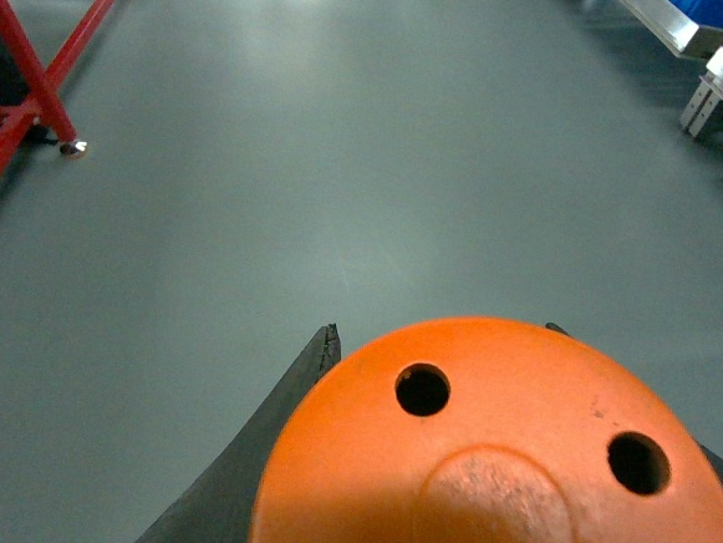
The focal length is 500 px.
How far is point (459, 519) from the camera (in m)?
0.061
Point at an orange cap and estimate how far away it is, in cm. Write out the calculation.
Position in the image: (495, 447)
Endpoints: (281, 432), (687, 432)
Size in pixels = 687 - 281 = 406 px
Actual size ~ 5.7 cm
Depth = focal length * actual size / size in pixels = 500 * 5.7 / 406 = 7.0 cm
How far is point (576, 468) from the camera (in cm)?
6.4
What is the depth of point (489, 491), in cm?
6.3
